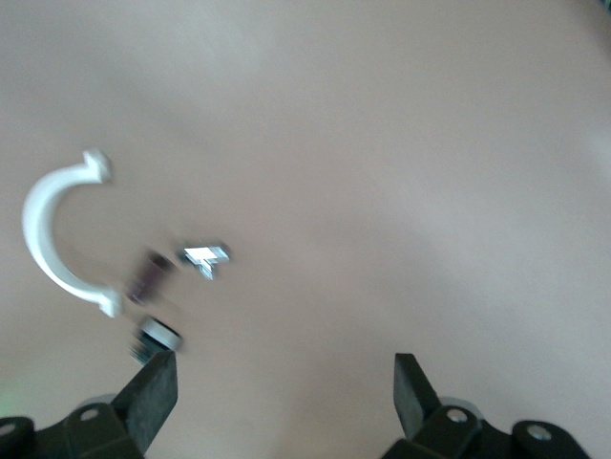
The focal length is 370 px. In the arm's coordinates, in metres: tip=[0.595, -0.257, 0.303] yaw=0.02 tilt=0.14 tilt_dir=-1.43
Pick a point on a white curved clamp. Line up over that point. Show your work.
White curved clamp: at (37, 228)
Spot straight below the gripper: (295, 229)
Gap right in the image ≈ -0.312 m
Gap up in the image ≈ 0.010 m
Image right, in the arm's axes = (cos(yaw), sin(yaw)) = (cos(0.02), sin(0.02)) = (1.000, 0.020)
Image up, in the arm's axes = (-sin(yaw), cos(yaw)) = (-0.020, 1.000)
Move = gap right × image right + gap up × image up = -0.312 × (1.000, 0.020) + 0.010 × (-0.020, 1.000) = (-0.312, 0.004) m
New position = tip + move = (0.595, -0.257) + (-0.312, 0.004) = (0.283, -0.253) m
Length of the move = √((-0.312)² + 0.004²) = 0.312 m
Already lined up (within 0.02 m)? 0.312 ≥ 0.02, so no
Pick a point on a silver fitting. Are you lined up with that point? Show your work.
Silver fitting: at (206, 255)
Spot straight below the gripper: (295, 229)
Gap right in the image ≈ -0.109 m
Gap up in the image ≈ -0.027 m
Image right, in the arm's axes = (cos(yaw), sin(yaw)) = (cos(0.02), sin(0.02)) = (1.000, 0.020)
Image up, in the arm's axes = (-sin(yaw), cos(yaw)) = (-0.020, 1.000)
Move = gap right × image right + gap up × image up = -0.109 × (1.000, 0.020) + (-0.027) × (-0.020, 1.000) = (-0.108, -0.029) m
New position = tip + move = (0.595, -0.257) + (-0.108, -0.029) = (0.487, -0.286) m
Length of the move = √((-0.108)² + (-0.029)²) = 0.112 m
Lined up (within 0.02 m)? 0.112 ≥ 0.02, so no
